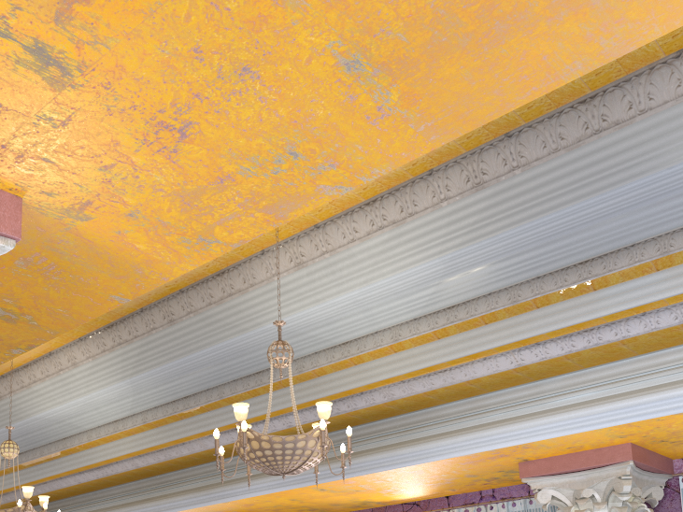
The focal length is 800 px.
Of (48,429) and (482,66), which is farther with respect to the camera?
(48,429)

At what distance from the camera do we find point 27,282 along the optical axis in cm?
344

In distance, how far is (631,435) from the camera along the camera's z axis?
6.44m

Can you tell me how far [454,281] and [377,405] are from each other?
1526 mm

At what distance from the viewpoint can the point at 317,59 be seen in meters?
2.35

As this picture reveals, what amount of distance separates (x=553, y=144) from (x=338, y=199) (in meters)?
1.61

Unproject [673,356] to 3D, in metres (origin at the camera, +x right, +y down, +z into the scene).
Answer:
(2.54, 0.75, 6.22)

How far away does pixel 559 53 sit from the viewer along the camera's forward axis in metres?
2.37

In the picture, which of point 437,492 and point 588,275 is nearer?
point 588,275

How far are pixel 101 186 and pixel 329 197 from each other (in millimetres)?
763

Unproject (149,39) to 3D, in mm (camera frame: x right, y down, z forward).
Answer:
(-481, -515, 2253)

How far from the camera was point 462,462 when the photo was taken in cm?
716

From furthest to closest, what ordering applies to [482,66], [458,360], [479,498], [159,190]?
[479,498] → [458,360] → [159,190] → [482,66]

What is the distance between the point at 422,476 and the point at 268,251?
2.64m

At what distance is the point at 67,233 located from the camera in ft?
10.1

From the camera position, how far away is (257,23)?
2.22m

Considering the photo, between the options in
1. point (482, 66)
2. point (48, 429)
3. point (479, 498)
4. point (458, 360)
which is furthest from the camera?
point (48, 429)

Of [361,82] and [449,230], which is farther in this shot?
[449,230]

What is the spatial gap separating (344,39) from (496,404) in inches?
208

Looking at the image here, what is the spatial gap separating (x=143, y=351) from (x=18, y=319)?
4.45 m

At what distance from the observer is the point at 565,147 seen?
5.55 meters

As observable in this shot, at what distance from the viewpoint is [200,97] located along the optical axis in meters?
2.46

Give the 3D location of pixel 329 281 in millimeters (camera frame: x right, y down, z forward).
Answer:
(-98, 208, 6754)
